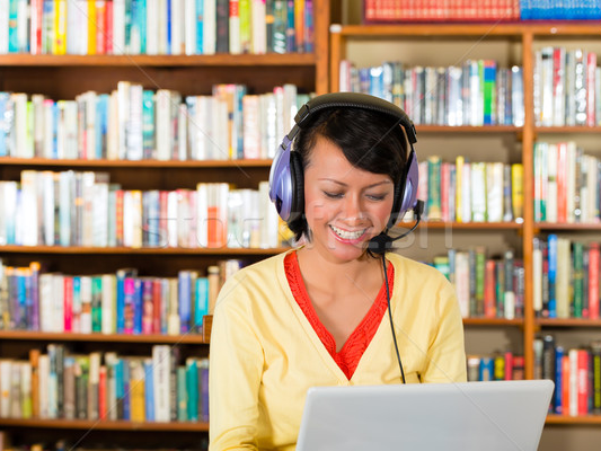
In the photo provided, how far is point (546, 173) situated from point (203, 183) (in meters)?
1.30

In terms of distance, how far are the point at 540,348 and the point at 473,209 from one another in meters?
0.56

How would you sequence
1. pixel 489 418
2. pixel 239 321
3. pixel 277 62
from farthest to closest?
1. pixel 277 62
2. pixel 239 321
3. pixel 489 418

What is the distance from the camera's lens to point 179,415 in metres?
2.66

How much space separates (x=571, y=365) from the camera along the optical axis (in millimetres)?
2634

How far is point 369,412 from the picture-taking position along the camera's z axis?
85 centimetres

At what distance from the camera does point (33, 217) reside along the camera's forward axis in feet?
8.74

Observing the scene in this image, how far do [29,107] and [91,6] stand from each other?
1.43ft

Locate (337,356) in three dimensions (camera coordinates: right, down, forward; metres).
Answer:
(0.06, 0.22, 1.22)

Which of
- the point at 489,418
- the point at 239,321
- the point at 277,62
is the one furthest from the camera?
the point at 277,62

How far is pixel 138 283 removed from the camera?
266 centimetres

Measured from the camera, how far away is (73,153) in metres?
2.67

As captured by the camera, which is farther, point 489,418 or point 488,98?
point 488,98

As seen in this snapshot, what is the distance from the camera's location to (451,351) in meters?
1.27

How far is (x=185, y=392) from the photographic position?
8.72ft

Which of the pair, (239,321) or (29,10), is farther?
(29,10)

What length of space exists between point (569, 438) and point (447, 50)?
158 centimetres

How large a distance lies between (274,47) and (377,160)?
151 centimetres

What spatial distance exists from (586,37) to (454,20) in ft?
1.87

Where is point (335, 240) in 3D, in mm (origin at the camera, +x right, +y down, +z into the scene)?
(61, 26, 1259)

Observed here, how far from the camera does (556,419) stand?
259 cm

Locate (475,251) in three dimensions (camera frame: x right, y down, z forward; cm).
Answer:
(64, 10, 265)

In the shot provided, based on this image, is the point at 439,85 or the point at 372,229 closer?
the point at 372,229
